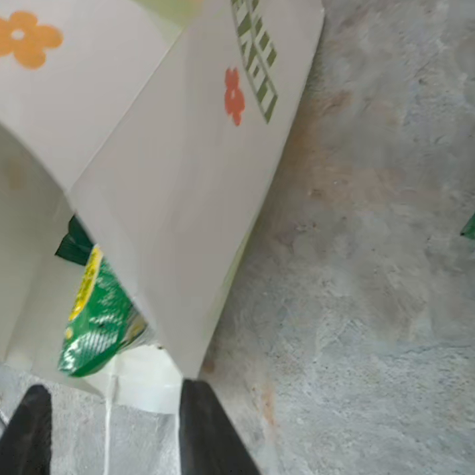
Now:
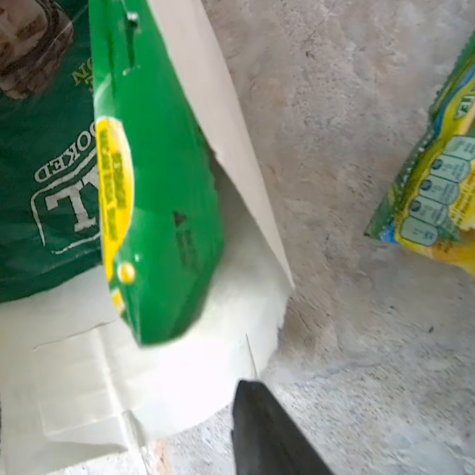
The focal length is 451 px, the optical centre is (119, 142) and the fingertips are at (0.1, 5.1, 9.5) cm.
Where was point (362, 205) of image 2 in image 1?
[463, 212]
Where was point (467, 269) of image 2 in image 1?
out of view
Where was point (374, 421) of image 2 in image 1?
[461, 391]
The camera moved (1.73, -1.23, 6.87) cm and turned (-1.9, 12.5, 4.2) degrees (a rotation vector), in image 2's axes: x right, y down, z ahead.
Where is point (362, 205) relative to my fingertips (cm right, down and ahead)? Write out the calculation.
In image 1: (463, 212)
Lens distortion: small
Without the rotation = (463, 212) rotated by (1.9, -12.5, -4.2) degrees = (330, 170)
Disparity in y = 170 - 205 = -35 px
Pixels from centre = 170 - 142 = 28 px
Depth = (focal length · move down - pixels from centre · move ahead) / disparity = (451 · (-1.23) - 28 · 6.87) / (-35) = (-554.73 - 192.36) / (-35) = -747.09 / (-35) = 21.3 cm
Right of the camera ≈ 11.5 cm
Down from the camera ≈ 2.8 cm
From the fingertips = (right, down, depth) - fingertips = (11.5, 2.8, 21.3) - (0.1, 5.1, 9.5) = (11.4, -2.3, 11.8) cm
Between the fingers? no
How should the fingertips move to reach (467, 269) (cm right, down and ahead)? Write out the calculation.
In image 1: out of view, so can't triangulate
Estimated depth ≈ 16.8 cm
Right of the camera ≈ 13.0 cm
Down from the camera ≈ 4.4 cm
From the fingertips = (right, down, depth) - fingertips = (13.0, 4.4, 16.8) - (0.1, 5.1, 9.5) = (12.9, -0.7, 7.3) cm
Between the fingers? no
